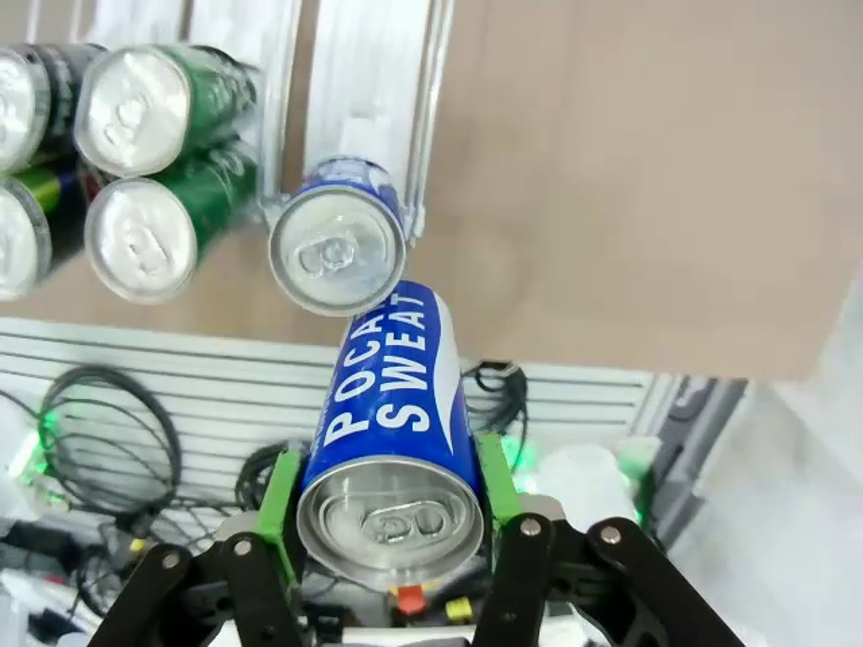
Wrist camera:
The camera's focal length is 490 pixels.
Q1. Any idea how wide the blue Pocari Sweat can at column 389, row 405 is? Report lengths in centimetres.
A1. roughly 4.4 centimetres

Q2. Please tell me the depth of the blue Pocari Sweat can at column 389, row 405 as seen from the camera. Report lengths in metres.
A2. roughly 0.129 metres

